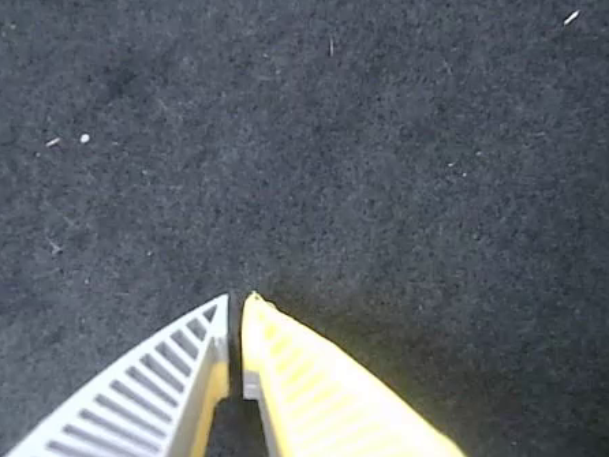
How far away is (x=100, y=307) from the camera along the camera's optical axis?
0.436 ft

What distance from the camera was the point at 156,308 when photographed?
13.3 cm

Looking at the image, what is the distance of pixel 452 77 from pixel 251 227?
56mm

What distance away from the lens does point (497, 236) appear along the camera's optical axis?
13.7 cm

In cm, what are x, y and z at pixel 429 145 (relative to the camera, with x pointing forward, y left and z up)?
(13.9, -2.8, 1.8)

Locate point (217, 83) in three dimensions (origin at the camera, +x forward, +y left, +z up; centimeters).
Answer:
(13.9, 2.0, 3.3)

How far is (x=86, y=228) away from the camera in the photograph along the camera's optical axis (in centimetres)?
13.5

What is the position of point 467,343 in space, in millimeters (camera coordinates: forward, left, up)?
(135, -34, -24)

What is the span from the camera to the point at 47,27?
0.14m

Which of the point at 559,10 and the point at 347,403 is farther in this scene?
the point at 559,10

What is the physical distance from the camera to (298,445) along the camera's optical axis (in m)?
0.09

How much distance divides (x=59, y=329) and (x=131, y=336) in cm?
1.6

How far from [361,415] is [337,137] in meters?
0.07

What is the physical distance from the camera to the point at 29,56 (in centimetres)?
13.9

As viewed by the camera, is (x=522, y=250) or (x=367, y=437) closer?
(x=367, y=437)

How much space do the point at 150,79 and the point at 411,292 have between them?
7.5cm

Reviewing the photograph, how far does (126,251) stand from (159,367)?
3.8 cm

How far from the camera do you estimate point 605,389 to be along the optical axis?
0.440 ft

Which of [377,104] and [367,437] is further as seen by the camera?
[377,104]

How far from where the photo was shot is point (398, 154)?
13.9 cm
